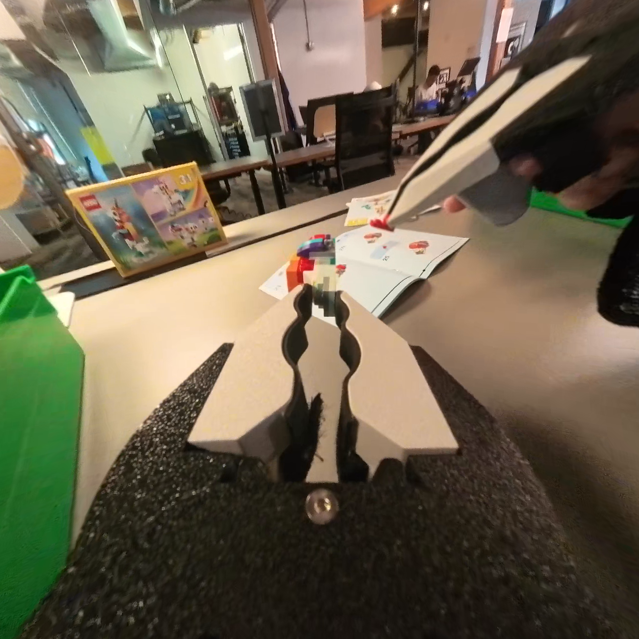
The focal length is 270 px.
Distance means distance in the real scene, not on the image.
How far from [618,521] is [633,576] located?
0.021 meters

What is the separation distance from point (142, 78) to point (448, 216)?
652.8 cm

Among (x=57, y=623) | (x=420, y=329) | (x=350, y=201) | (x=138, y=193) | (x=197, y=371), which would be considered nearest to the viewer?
(x=57, y=623)

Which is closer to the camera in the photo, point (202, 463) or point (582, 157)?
point (202, 463)

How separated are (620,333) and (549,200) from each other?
29.3 centimetres

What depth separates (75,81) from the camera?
14.010 ft

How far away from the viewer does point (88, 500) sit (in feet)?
0.569

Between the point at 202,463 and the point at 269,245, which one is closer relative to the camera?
the point at 202,463

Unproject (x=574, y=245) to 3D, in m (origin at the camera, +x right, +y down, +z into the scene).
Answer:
(0.306, -0.089, 0.321)

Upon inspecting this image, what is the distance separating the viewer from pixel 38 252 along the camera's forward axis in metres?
3.860

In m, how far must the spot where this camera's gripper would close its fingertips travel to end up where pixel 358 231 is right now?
0.336

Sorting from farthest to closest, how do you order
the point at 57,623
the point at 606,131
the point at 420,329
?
the point at 420,329 → the point at 606,131 → the point at 57,623

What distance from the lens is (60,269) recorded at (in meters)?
3.036

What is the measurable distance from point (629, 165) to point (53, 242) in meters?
5.958

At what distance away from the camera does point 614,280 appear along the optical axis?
0.490ft

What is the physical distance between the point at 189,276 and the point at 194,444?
42.3 cm

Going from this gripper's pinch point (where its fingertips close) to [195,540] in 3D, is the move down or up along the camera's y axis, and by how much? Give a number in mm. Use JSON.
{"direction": "down", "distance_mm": 52}

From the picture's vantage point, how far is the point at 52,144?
14.579ft

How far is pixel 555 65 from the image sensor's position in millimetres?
136

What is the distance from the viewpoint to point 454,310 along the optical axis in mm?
265

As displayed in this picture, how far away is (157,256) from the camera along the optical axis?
483mm

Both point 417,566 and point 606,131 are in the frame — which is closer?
point 417,566

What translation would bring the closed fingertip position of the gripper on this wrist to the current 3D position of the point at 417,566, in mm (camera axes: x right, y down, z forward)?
(15, 54, -109)

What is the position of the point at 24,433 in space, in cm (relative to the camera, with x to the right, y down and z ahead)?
(-16.9, 6.6, 15.4)

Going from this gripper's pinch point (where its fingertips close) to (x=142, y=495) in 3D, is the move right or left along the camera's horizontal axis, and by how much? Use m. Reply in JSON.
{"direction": "left", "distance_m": 0.036}

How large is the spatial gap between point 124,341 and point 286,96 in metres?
5.437

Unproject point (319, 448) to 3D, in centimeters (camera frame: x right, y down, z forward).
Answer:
(0.0, 8.5, 17.7)
